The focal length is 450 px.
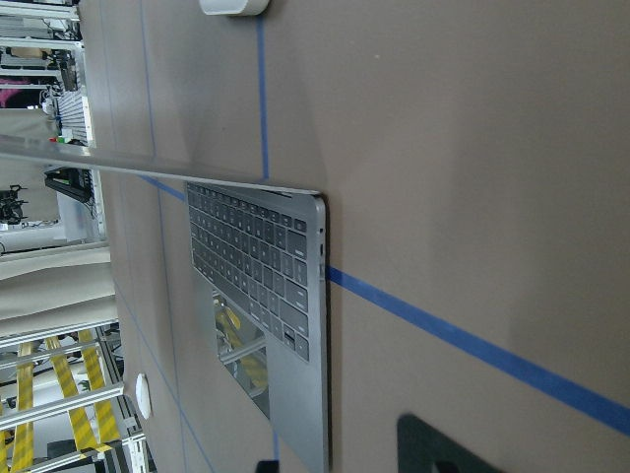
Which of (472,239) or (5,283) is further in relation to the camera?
(5,283)

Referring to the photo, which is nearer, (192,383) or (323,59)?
(323,59)

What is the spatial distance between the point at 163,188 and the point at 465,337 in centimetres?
55.6

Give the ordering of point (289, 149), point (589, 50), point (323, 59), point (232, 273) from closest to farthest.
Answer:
point (589, 50)
point (323, 59)
point (289, 149)
point (232, 273)

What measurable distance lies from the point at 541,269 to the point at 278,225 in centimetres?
19.6

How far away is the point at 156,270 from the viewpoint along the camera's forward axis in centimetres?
80.6

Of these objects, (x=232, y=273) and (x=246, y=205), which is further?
(x=232, y=273)

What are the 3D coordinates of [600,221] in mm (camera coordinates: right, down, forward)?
(91, -4, 145)

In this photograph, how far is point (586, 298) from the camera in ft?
0.500

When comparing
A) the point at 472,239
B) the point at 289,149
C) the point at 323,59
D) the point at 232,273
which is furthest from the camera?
the point at 232,273

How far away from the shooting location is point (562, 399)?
0.542ft

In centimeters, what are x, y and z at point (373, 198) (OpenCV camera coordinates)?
(3.1, -2.0, 24.3)

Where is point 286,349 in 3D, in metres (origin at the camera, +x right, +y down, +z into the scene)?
(-0.022, 0.087, 0.345)

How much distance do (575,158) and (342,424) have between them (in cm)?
23.1

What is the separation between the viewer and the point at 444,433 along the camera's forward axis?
0.727 feet

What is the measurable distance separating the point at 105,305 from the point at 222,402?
160.2 centimetres

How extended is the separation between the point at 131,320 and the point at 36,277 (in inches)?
33.51

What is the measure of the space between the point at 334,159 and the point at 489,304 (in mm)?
127

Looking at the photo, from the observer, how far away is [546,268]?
6.42 inches

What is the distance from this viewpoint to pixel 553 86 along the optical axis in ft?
0.498

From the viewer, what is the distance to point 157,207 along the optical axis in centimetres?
71.6

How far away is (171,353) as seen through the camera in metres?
0.788

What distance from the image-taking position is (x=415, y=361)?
0.232m
